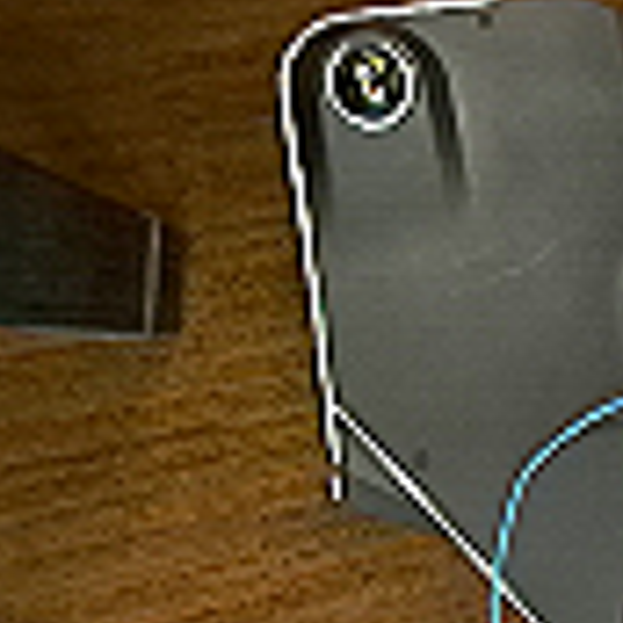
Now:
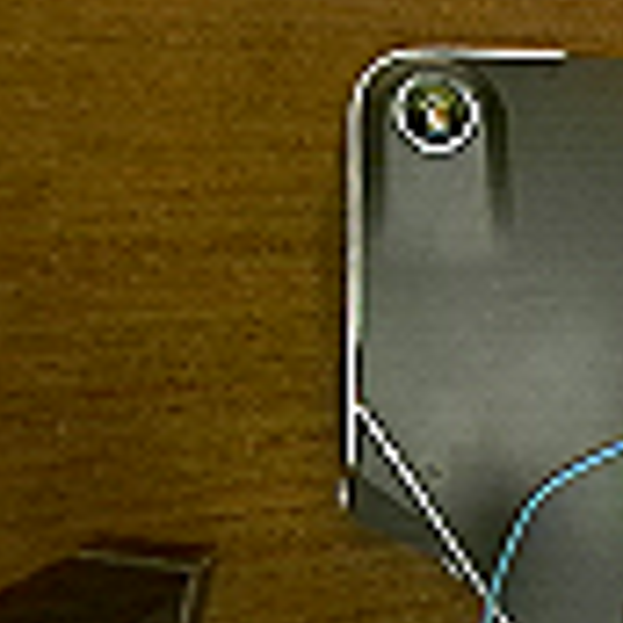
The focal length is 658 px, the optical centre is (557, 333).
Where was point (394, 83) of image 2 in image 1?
[320, 58]
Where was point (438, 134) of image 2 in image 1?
[376, 106]
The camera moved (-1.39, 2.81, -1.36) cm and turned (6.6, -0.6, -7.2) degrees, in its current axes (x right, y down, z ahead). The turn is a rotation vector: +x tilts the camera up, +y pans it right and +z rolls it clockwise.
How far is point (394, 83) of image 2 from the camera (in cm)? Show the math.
In image 1: (320, 58)
Lens distortion: small
Without the rotation = (320, 58) rotated by (-6.6, 0.6, 7.2) degrees = (368, 119)
Shift in y = 119 - 83 = 36 px
Pixels from centre = 119 - 333 = -214 px
Depth = (focal length * move down - pixels from centre * move ahead) / shift = (658 * 2.81 - (-214) * (-1.36)) / 36 = (1848.98 - 291.04) / 36 = 1557.94 / 36 = 43.3 cm
